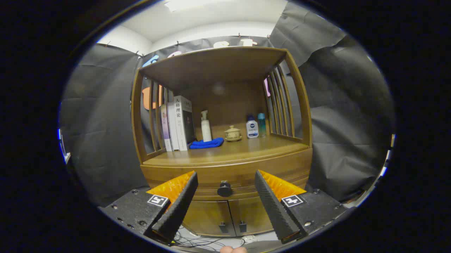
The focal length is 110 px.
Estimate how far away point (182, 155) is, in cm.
39.7
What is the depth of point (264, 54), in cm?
34.4
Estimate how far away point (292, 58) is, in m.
0.297
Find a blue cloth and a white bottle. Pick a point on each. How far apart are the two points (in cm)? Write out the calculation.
Blue cloth: pixel (198, 145), depth ~ 51.8 cm
White bottle: pixel (204, 123), depth ~ 61.0 cm
Offset across the image ~ 12.2 cm
Depth offset = 61.0 - 51.8 = 9.2 cm
Distance = sqrt(offset across the image**2 + depth offset**2) = sqrt(12.2**2 + 9.2**2) = 15.3 cm
